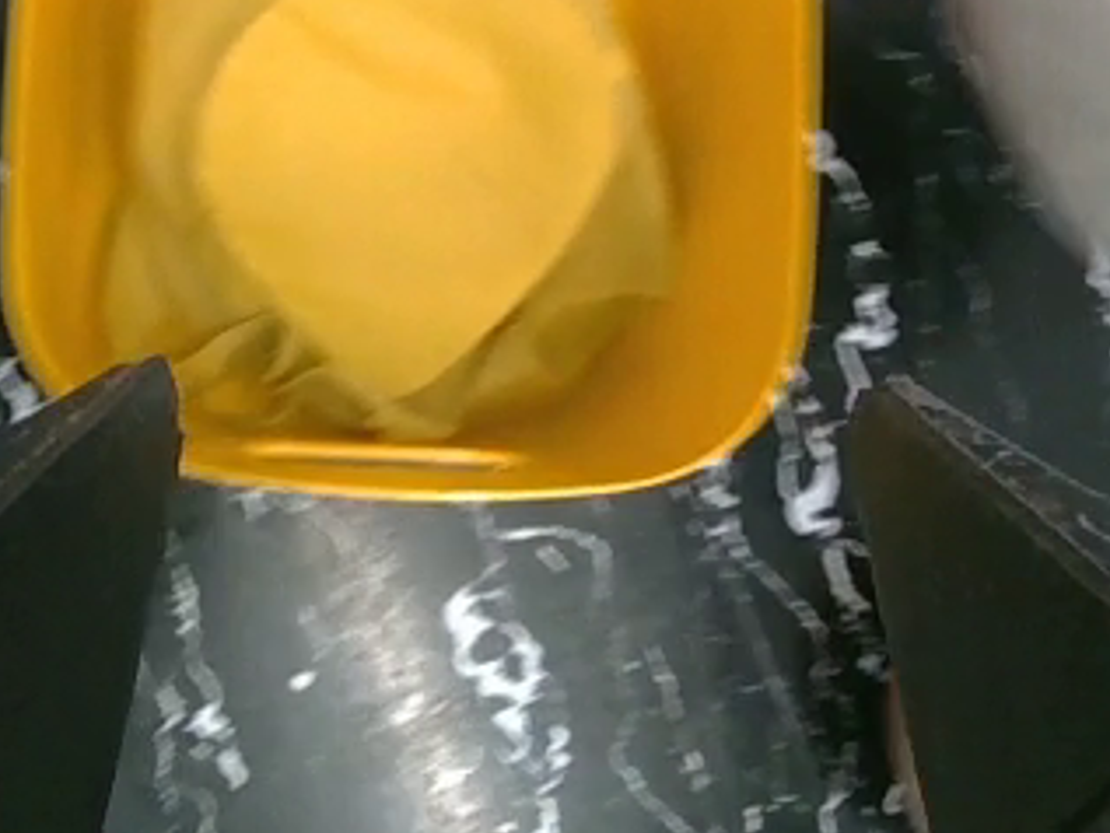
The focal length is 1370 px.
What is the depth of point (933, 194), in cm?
53.3
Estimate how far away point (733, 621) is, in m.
0.479
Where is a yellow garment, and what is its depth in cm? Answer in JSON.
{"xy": [390, 222], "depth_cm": 42.6}
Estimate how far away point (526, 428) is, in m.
0.427
